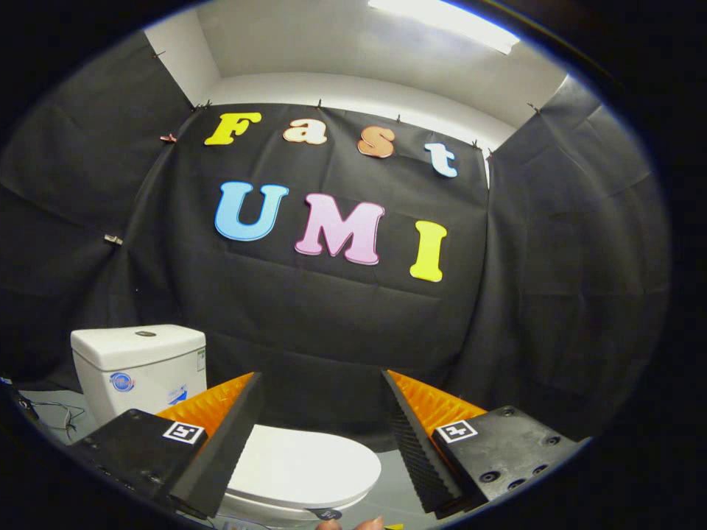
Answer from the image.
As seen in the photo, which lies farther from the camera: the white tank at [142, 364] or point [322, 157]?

Point [322, 157] sits farther back.

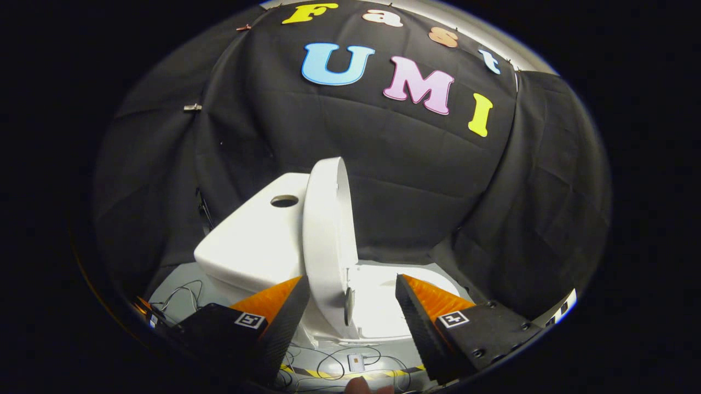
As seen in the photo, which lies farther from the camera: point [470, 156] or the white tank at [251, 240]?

Point [470, 156] sits farther back.

